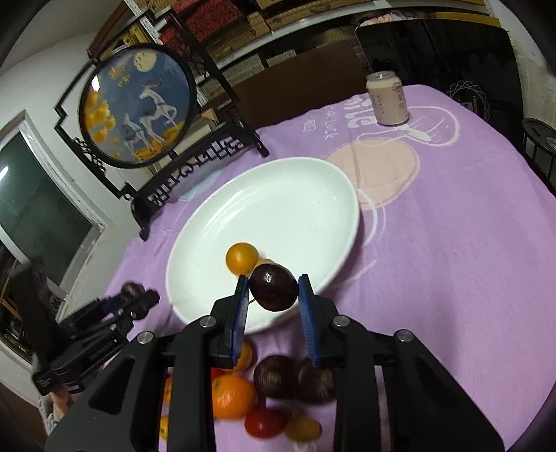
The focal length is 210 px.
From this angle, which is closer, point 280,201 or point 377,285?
point 377,285

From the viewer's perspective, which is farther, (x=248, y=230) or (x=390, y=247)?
(x=248, y=230)

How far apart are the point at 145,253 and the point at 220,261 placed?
284 mm

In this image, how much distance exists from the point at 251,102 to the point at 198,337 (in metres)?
1.19

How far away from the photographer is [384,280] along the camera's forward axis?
16.1cm

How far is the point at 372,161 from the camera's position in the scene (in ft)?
0.87

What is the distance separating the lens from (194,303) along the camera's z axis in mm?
229

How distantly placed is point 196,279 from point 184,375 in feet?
0.77

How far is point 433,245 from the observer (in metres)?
0.15

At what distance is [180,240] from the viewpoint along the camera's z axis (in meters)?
0.30

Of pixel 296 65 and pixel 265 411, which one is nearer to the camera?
pixel 265 411

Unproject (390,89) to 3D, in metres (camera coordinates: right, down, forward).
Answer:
(0.185, -0.221, 0.254)

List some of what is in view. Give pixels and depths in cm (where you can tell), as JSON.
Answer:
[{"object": "red tomato", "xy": [265, 421]}, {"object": "drink can", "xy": [386, 99], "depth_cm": 27.0}, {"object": "small orange fruit", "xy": [241, 257], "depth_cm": 21.2}, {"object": "dark plum-coloured fruit", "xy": [274, 287], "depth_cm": 11.5}, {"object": "purple cloth", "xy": [451, 244], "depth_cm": 14.1}]

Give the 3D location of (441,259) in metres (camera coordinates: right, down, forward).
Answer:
(0.141, 0.028, 0.140)

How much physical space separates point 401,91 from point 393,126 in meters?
0.07

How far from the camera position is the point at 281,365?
0.14 metres

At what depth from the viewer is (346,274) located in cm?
18.6

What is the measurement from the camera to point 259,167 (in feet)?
1.09
